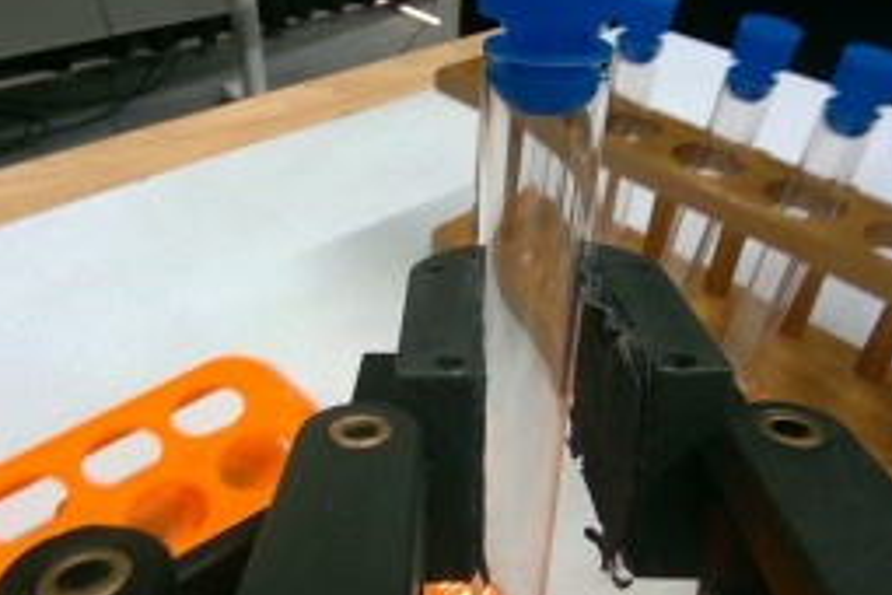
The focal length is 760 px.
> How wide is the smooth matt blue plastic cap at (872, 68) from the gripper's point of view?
Around 0.6 inches across.
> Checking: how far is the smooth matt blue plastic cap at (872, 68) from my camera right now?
Around 7.3 inches.
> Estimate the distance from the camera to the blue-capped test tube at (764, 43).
8.0 inches or so.
